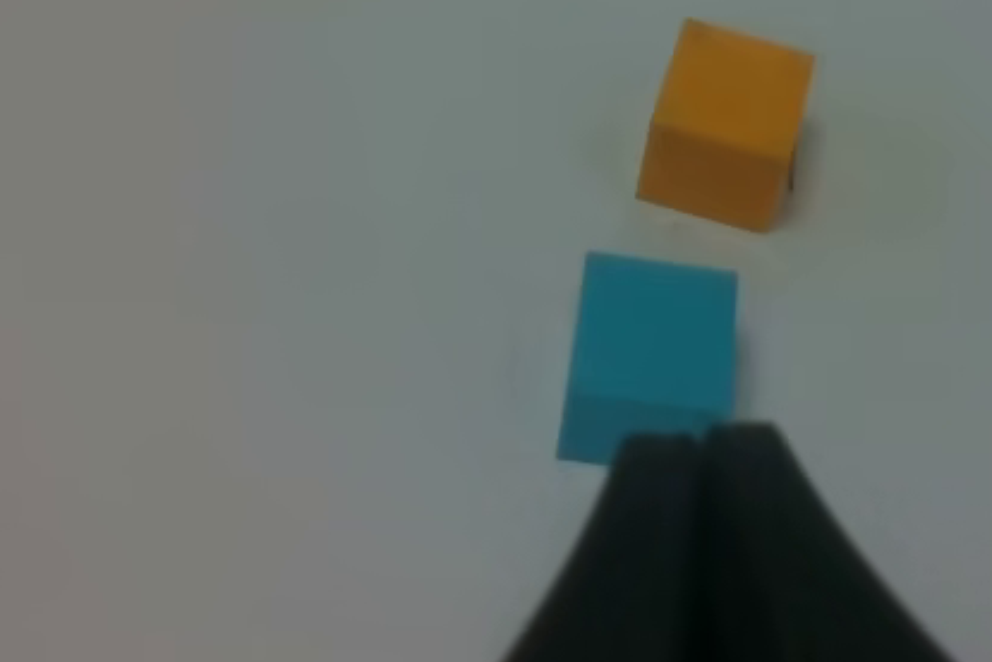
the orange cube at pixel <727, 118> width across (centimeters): 3.9
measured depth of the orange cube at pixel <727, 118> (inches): 15.8
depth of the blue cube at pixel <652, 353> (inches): 14.0
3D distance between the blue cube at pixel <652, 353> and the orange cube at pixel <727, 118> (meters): 0.077
